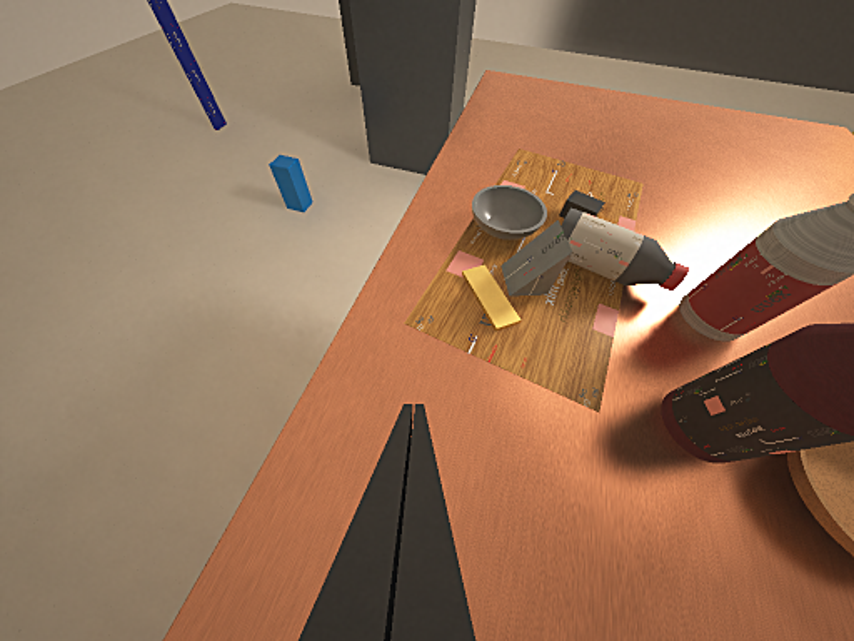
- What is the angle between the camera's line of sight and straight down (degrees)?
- Roughly 33°
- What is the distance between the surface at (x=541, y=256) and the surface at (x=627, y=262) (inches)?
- Roughly 3.8 inches
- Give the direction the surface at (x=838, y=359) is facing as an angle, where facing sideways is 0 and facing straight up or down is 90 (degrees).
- Roughly 31°
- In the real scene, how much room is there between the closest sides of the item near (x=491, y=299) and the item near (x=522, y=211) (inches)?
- Roughly 1.7 inches
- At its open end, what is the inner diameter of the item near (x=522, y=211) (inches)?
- Roughly 3.5 inches
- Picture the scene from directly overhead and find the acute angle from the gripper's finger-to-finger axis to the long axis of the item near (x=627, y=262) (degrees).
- Roughly 32°
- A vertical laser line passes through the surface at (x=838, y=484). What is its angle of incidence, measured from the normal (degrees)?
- Roughly 0°
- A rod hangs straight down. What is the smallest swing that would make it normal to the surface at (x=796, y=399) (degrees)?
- Roughly 90°
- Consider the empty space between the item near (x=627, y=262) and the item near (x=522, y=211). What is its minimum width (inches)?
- Roughly 0.8 inches
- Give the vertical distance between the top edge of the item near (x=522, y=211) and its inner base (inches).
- Roughly 1.1 inches
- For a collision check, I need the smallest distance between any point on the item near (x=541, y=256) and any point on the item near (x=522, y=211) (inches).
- Roughly 1.0 inches
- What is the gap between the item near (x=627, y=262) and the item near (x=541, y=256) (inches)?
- Roughly 0.5 inches
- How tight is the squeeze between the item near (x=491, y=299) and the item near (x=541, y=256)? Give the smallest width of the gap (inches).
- Roughly 0.3 inches
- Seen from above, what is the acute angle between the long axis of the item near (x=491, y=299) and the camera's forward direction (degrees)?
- Roughly 24°
